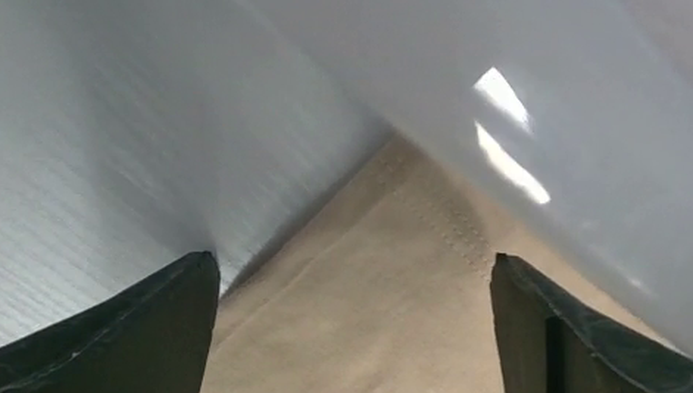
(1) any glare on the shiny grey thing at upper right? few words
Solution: yes, bright white reflections
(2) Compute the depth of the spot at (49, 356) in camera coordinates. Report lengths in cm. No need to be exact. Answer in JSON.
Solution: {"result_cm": 9}
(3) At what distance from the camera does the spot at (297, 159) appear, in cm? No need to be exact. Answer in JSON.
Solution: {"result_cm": 15}
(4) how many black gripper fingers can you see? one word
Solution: two
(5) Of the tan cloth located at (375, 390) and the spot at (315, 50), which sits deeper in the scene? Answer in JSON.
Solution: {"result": "tan cloth located at (375, 390)"}
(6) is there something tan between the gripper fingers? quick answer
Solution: yes, there is
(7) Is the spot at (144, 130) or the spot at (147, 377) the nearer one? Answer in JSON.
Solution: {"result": "spot at (147, 377)"}
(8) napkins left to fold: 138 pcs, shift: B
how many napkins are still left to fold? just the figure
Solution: 138 pcs
